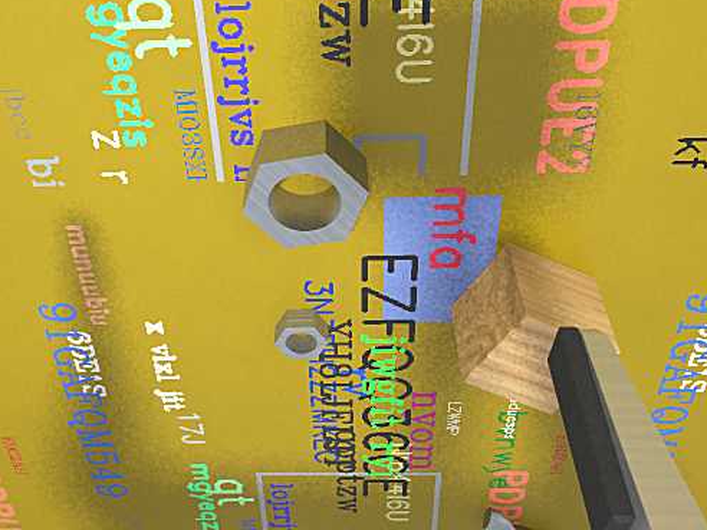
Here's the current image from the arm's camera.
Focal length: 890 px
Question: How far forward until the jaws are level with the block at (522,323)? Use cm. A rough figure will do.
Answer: 6 centimetres

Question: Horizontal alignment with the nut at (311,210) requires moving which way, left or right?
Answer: Right

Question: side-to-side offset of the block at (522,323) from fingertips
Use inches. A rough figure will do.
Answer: Right 3 inches

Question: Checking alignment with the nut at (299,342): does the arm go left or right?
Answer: Right

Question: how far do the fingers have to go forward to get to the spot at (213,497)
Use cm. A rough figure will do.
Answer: 9 centimetres

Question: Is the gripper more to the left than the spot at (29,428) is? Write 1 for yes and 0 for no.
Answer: 0

